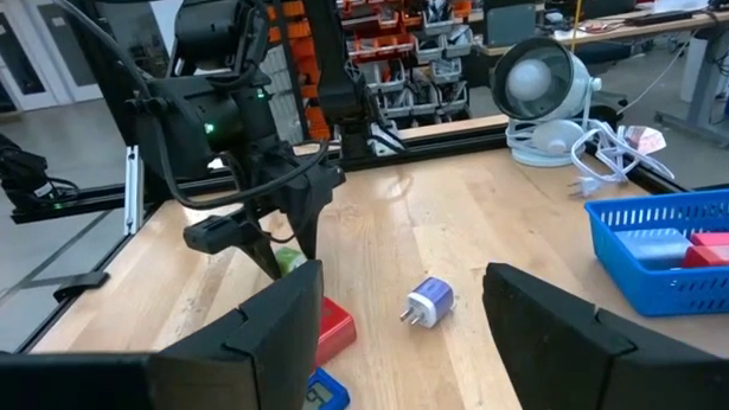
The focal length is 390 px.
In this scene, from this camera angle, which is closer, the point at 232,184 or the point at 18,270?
the point at 232,184

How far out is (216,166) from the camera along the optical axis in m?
0.765

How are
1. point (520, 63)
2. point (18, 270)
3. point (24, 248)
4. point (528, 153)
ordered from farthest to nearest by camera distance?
point (24, 248) > point (18, 270) > point (528, 153) > point (520, 63)

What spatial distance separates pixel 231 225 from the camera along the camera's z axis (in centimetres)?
35.3

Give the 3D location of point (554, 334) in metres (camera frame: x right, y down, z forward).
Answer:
(0.035, 0.024, 0.071)

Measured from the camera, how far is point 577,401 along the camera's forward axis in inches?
2.56

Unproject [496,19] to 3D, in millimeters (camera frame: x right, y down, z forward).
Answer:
(695, -980, 2022)

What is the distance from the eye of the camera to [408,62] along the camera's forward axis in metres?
2.235

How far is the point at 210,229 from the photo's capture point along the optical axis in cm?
34.3

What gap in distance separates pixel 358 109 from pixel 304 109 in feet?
7.229

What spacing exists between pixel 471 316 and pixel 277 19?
2505 millimetres

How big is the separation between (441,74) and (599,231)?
199.1 cm

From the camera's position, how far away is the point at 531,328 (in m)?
0.079

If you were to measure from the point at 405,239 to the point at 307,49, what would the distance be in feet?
7.603

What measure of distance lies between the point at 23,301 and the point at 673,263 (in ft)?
8.400

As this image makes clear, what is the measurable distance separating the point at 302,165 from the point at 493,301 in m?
0.283

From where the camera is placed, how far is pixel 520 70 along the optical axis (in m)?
0.537

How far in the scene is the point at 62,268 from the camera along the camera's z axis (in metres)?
2.135

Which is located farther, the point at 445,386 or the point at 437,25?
the point at 437,25

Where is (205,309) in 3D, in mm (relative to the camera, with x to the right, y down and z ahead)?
(-172, 113, 413)

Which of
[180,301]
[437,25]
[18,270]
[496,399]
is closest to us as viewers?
[496,399]

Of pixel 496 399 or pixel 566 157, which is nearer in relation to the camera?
pixel 496 399

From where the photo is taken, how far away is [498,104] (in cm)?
55.3
